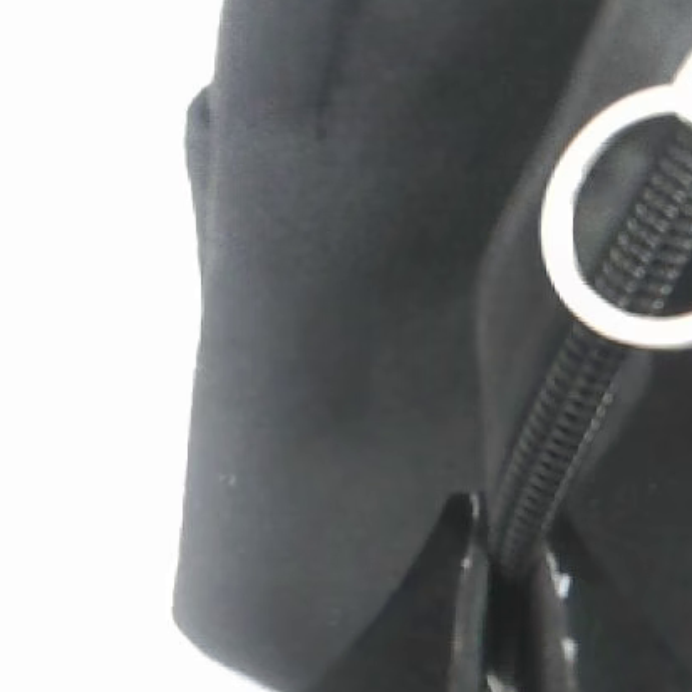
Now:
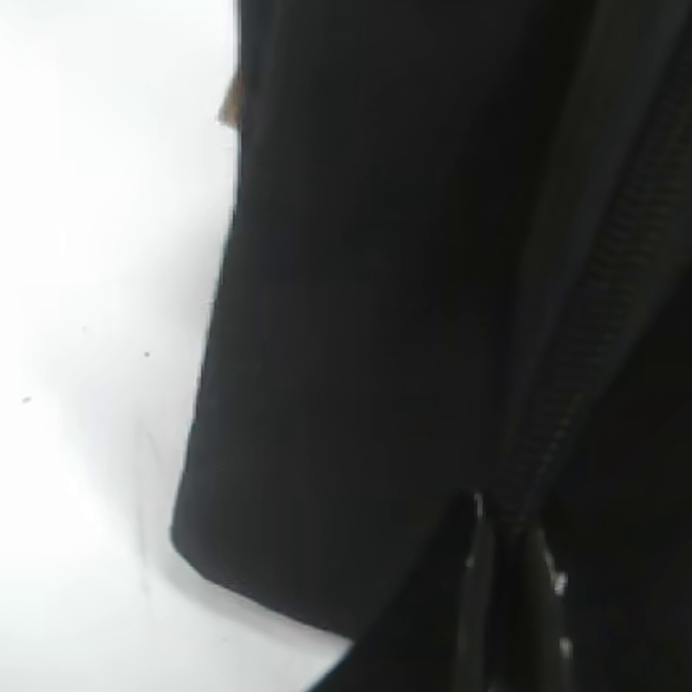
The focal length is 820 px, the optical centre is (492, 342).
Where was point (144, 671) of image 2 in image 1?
out of view
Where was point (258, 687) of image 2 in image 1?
out of view
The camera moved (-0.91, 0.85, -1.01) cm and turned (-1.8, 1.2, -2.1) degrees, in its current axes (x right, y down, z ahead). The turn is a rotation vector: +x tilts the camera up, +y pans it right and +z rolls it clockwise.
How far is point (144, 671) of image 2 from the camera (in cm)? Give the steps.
Match in image 1: out of view, so can't triangulate
Depth ≈ 15.4 cm
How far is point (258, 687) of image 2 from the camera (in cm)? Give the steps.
Match in image 1: out of view, so can't triangulate
Depth ≈ 15.8 cm
